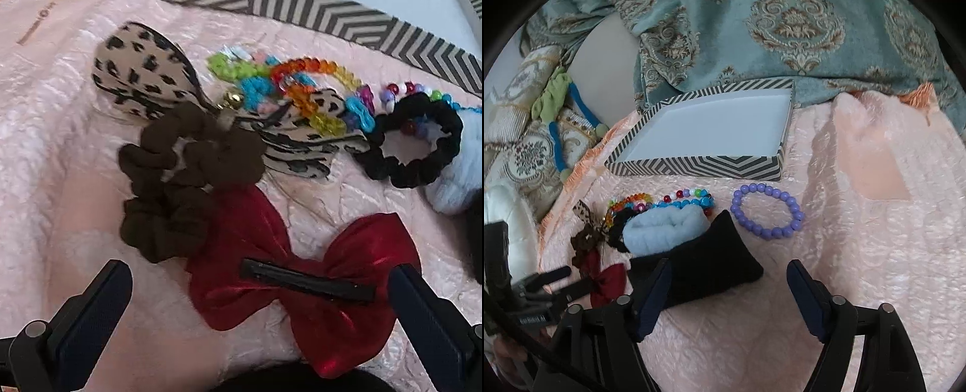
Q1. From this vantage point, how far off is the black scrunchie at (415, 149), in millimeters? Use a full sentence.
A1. Measured from the camera, the black scrunchie at (415, 149) is 172 mm away.

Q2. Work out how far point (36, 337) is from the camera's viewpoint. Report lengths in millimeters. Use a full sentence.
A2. From the viewpoint of this photo, point (36, 337) is 63 mm away.

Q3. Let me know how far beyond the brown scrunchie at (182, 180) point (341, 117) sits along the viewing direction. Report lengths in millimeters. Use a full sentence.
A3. Seen from the camera, point (341, 117) lies further off than the brown scrunchie at (182, 180) by about 29 mm.

